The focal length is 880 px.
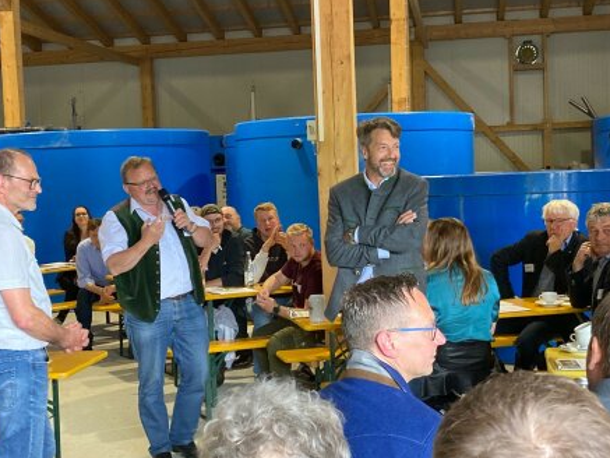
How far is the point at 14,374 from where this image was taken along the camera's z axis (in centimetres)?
315

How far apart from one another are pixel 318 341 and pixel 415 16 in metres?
10.2

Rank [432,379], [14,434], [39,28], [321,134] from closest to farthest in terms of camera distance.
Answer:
[14,434]
[432,379]
[321,134]
[39,28]

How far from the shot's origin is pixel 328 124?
5019 mm

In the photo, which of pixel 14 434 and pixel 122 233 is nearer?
pixel 14 434

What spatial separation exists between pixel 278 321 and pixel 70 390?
6.02 ft

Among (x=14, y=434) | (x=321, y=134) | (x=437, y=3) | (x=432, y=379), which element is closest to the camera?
(x=14, y=434)

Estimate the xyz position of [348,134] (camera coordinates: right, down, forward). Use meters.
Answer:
(0.25, -0.54, 5.02)

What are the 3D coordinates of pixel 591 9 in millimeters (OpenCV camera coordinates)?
(5351, -4112, 16507)

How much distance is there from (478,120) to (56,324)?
14689 mm

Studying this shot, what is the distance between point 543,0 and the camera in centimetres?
1627

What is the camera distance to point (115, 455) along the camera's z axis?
502 centimetres

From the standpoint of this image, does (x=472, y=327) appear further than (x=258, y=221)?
No

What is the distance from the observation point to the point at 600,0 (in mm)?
16695

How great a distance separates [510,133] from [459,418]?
16673 millimetres

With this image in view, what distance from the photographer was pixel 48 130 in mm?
11464

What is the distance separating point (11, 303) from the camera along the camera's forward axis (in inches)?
121

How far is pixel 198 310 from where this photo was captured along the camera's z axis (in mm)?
4553

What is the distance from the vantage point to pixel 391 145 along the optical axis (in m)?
4.14

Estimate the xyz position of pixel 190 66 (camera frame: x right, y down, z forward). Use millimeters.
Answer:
(-2394, -3402, 18365)

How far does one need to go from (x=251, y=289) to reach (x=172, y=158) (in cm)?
539

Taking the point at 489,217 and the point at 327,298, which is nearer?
the point at 327,298

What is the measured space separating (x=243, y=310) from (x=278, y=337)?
1.19 metres
